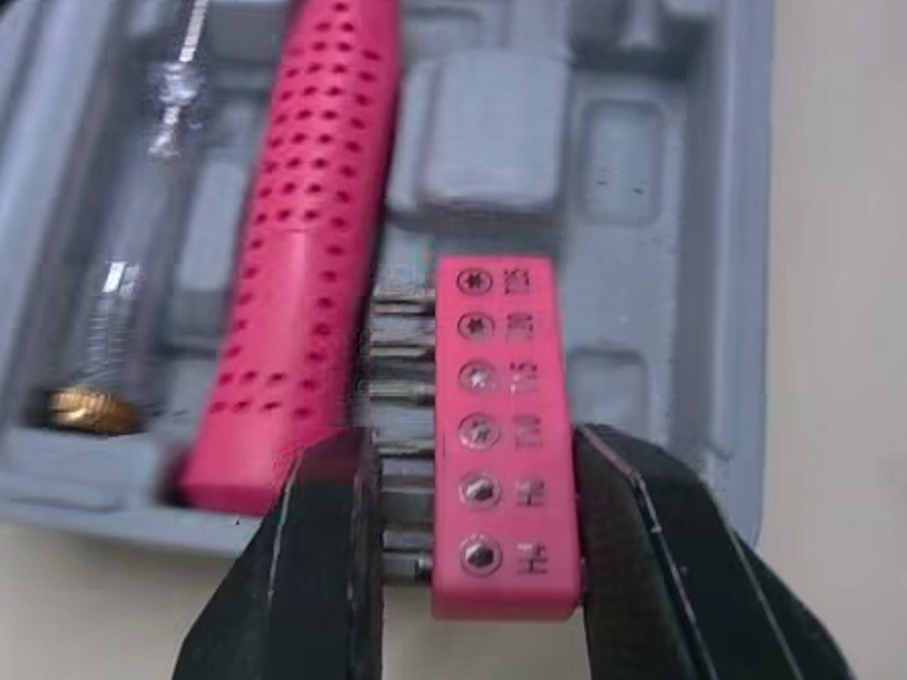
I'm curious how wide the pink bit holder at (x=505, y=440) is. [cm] Somewhere near 1.6 centimeters.
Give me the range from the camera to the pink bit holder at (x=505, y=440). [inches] Depth: 3.8 inches.
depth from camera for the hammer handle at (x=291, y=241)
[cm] Close to 12.7 centimeters.
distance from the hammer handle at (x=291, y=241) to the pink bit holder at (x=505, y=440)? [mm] About 53 millimeters.
